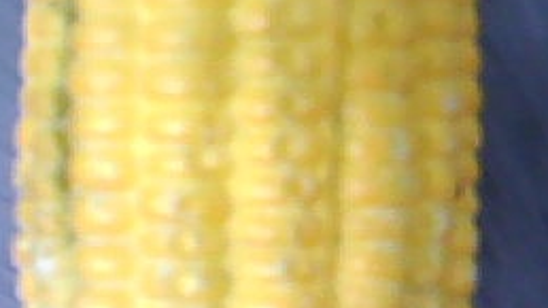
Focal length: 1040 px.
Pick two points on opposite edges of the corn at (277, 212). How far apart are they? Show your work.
Real span ≈ 4.3 cm
Edges: (18, 212), (474, 212)
Span in pixels = 474 - 18 = 456 px
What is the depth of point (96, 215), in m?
0.090
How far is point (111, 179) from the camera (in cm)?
9.0
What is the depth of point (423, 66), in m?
0.094
